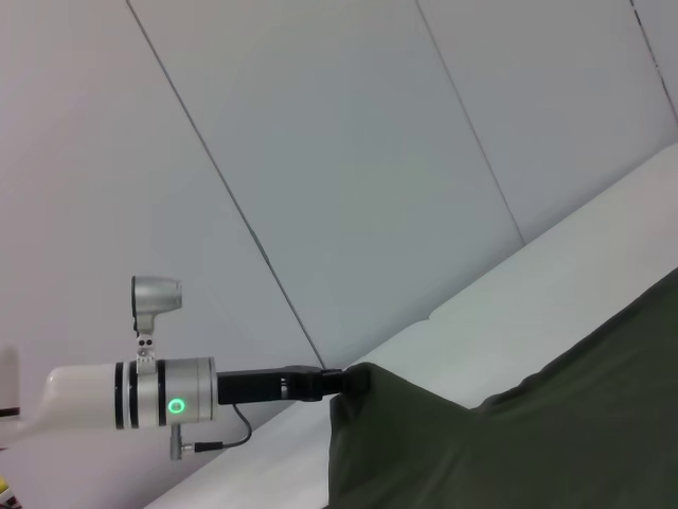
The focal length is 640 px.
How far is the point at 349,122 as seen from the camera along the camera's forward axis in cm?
90.4

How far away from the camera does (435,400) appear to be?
1.996 ft

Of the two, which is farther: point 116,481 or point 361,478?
point 116,481

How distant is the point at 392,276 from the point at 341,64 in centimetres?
30.8

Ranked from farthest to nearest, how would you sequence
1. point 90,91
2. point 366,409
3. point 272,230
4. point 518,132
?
1. point 518,132
2. point 272,230
3. point 90,91
4. point 366,409

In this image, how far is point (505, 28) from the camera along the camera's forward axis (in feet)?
3.300

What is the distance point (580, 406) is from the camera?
1.693ft

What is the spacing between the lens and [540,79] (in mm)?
1034

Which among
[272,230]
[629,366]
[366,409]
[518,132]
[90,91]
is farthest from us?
[518,132]

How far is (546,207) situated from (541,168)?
6.4 centimetres

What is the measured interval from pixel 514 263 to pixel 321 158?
32.2 centimetres

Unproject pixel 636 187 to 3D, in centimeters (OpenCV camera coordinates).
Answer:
(45.0, -10.8, 100.3)

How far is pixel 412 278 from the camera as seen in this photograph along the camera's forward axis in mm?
951

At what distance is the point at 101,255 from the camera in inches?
30.66

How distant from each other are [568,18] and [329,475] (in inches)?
32.79

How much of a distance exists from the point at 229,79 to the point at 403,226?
0.318m

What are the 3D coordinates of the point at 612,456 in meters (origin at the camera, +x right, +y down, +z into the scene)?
(0.182, 0.136, 0.442)

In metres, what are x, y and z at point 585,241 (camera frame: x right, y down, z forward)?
(0.329, -0.022, 0.884)

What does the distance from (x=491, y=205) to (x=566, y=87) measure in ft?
0.791

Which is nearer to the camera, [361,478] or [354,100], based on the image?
[361,478]

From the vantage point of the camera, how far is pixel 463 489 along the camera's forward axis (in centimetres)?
48.1

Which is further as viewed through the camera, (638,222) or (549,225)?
(549,225)

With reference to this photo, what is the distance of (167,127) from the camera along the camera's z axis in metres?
0.804
